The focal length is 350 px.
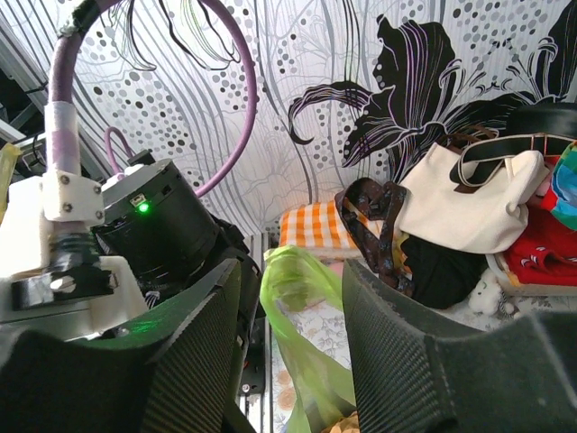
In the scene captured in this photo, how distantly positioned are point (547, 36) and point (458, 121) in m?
0.210

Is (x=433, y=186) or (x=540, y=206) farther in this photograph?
(x=433, y=186)

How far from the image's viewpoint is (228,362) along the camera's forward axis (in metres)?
0.121

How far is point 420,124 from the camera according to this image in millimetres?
785

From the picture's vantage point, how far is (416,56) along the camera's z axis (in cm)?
67.3

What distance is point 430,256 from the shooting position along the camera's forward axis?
71.6cm

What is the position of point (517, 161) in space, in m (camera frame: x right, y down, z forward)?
(0.413, -0.108, 0.628)

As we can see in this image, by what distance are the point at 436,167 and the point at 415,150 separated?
79 mm

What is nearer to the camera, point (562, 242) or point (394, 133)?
point (562, 242)

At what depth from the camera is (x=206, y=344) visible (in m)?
0.091

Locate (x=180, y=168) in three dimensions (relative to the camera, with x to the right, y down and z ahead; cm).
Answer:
(-25.8, -12.6, 82.8)

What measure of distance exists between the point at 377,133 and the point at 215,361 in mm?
767

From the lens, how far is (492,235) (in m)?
0.615

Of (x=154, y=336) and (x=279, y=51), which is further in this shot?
(x=279, y=51)

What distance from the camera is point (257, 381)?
68.3 centimetres

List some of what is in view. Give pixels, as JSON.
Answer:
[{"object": "bag", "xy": [311, 370]}]

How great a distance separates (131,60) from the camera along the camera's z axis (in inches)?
25.21

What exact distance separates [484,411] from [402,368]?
23 millimetres
